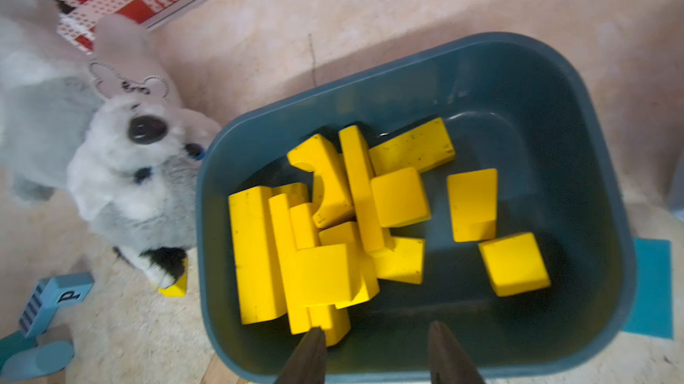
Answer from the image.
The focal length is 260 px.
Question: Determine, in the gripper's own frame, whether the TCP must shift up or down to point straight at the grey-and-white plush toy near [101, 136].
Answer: up

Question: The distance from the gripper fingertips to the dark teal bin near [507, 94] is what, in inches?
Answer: about 6.6 in

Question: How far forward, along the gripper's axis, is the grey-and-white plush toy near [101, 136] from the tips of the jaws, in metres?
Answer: about 0.106 m

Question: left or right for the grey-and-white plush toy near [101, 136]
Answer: left

